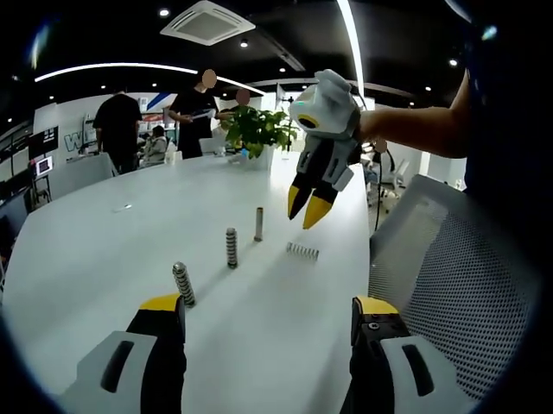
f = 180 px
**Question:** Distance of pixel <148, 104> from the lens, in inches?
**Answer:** 141.1

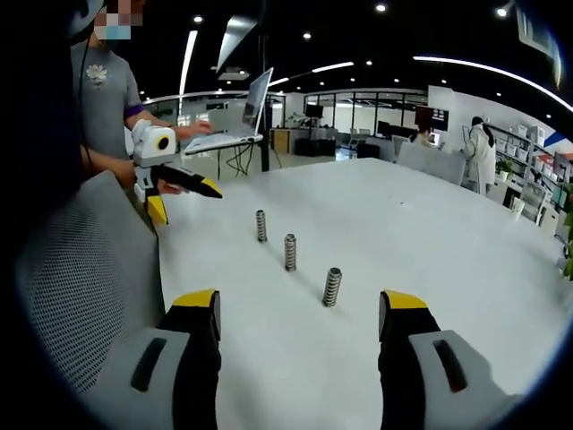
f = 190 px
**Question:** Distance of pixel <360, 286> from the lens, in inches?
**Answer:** 9.2

